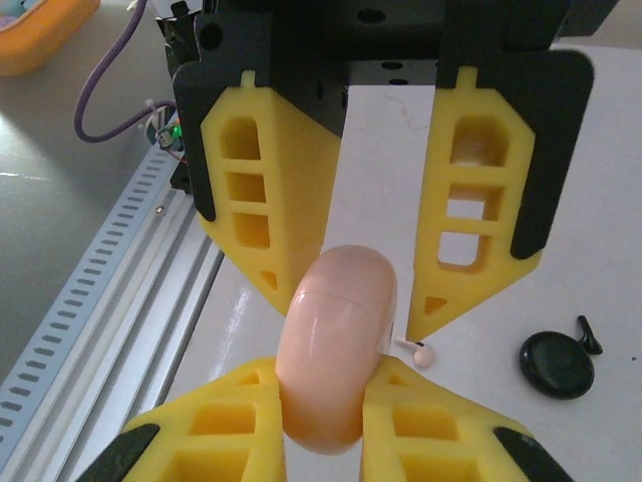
Question: I need to know which is nearer the camera, the spot at pixel [395, 150] or the tiny black earbud at pixel [589, 336].
Answer: The tiny black earbud at pixel [589, 336]

Question: Between the tiny black earbud at pixel [589, 336] and the round black charging case at pixel [557, 365], what's the distance?
Answer: 43 mm

Question: Where along the depth axis is the round black charging case at pixel [557, 365], counting from the camera?
Answer: 281 mm

Question: Which object, the pale table at pixel [612, 181] or the spot at pixel [485, 96], has more distance to the camera?
Answer: The pale table at pixel [612, 181]

Question: Work out how far the spot at pixel [77, 432] is from the camera's viewpoint.
Answer: 289 mm

